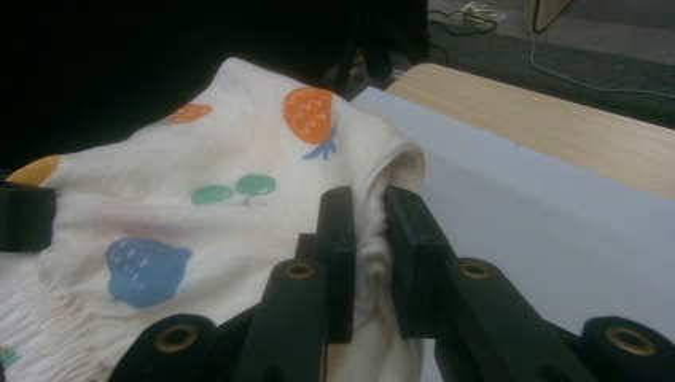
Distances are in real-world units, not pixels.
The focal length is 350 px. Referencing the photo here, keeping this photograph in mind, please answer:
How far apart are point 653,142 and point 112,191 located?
417 millimetres

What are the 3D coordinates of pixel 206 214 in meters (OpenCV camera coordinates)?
(-0.041, 0.007, 0.110)

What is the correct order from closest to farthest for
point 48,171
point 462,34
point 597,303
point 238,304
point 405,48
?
point 238,304 → point 48,171 → point 597,303 → point 405,48 → point 462,34

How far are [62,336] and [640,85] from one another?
1582mm

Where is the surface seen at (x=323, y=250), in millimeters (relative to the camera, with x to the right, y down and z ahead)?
(-3, 13, 74)

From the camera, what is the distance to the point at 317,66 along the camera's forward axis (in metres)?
1.400

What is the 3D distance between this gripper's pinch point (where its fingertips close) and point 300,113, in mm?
54

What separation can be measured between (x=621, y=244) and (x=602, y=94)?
122.5cm

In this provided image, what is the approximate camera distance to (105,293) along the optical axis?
97 millimetres

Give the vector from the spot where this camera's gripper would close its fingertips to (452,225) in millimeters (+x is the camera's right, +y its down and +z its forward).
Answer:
(90, 20, 180)

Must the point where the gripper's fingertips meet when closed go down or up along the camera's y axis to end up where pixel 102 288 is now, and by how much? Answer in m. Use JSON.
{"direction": "down", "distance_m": 0.019}

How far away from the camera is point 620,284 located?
0.762 feet

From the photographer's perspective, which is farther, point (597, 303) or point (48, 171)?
point (597, 303)

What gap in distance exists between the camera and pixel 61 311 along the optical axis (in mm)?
95

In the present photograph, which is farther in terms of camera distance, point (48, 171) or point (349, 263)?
point (48, 171)

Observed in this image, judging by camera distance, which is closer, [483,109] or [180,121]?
[180,121]

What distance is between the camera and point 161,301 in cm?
9.4

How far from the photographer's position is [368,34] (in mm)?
1356

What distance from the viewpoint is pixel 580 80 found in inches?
48.60

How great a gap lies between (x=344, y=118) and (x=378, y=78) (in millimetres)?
1477

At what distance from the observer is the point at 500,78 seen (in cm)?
133.9

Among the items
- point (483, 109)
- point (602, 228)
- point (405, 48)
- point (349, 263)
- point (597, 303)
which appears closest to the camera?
point (349, 263)

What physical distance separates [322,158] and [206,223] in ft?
0.142

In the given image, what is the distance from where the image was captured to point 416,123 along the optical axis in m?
0.381

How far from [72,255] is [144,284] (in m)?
0.032

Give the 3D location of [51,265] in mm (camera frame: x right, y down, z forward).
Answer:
(-88, 22, 106)

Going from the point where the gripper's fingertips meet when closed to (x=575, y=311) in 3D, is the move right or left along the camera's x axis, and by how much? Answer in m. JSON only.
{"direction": "right", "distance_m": 0.151}
